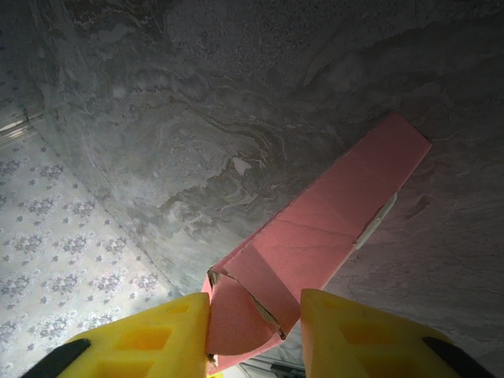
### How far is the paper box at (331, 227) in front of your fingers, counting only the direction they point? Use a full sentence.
Along the gripper's pointing direction, the paper box at (331, 227) lies ahead of the fingertips by 2.8 cm.

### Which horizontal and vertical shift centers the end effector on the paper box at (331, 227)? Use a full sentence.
To face the paper box at (331, 227) head-on, the hand should translate 2.8 cm right and 1.0 cm up.

